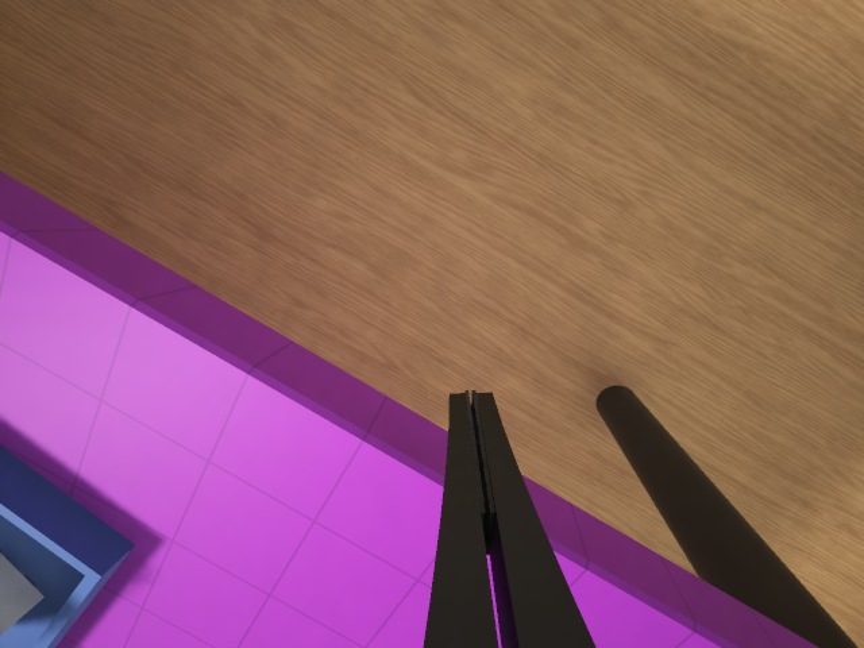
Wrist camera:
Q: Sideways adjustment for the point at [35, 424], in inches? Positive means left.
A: 5.9
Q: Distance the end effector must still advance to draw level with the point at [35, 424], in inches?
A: 0.7
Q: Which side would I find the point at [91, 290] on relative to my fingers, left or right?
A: left
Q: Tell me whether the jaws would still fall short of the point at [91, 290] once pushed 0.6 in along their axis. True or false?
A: True.
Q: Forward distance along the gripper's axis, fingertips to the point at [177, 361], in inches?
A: 0.8
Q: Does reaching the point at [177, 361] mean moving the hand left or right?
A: left
